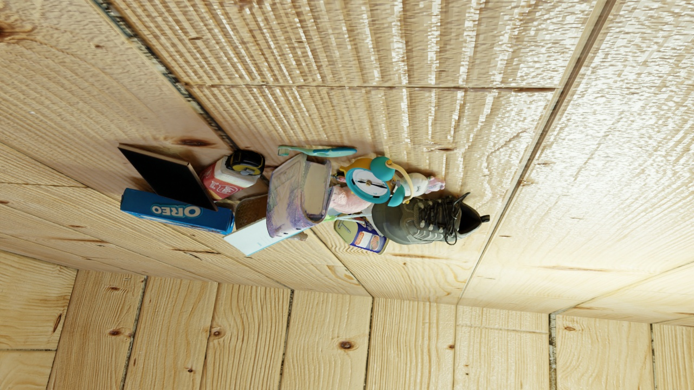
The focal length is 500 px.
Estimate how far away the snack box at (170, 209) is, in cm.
119.1
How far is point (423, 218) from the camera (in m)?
0.90
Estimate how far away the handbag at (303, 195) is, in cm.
89.0
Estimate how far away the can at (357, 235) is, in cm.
115.5
